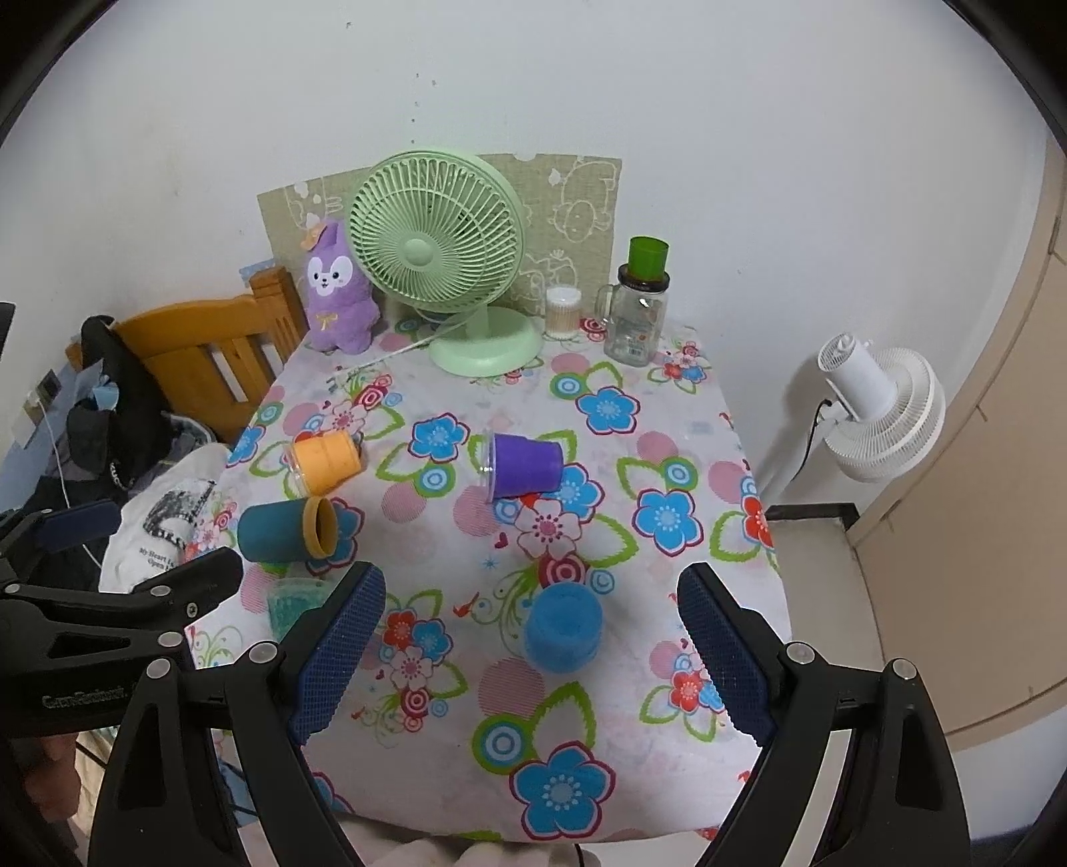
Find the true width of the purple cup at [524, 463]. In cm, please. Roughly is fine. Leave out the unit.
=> 8
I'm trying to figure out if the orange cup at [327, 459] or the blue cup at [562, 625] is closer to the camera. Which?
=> blue cup
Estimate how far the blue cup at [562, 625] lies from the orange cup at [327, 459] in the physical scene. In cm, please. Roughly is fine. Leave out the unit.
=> 31
